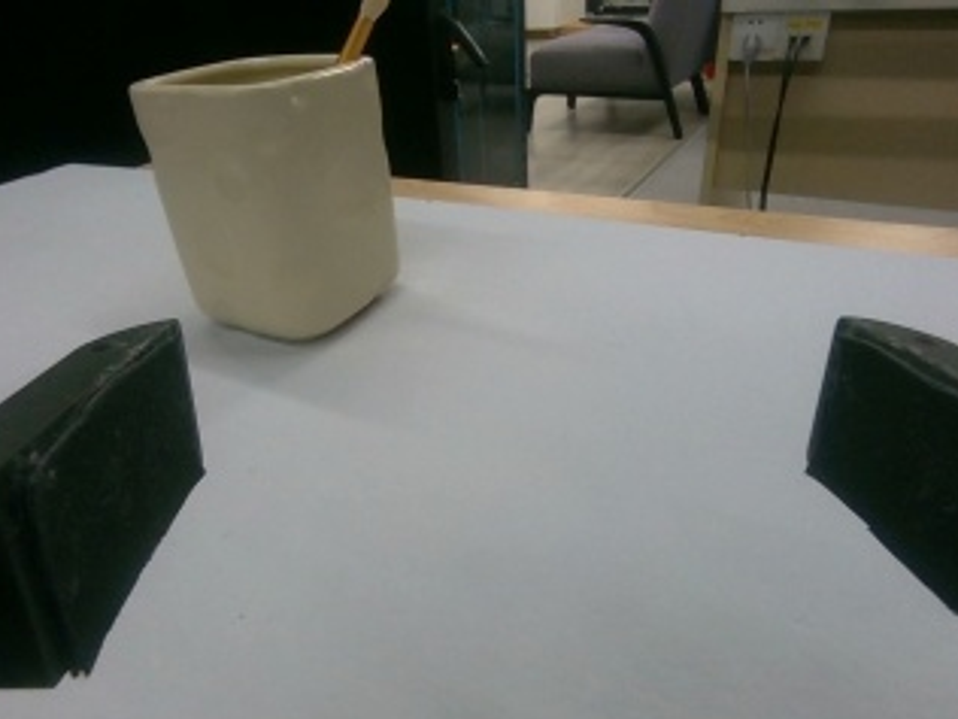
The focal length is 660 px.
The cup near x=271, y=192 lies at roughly 25.1 centimetres from the camera.
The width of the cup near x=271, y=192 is 9.7 centimetres.
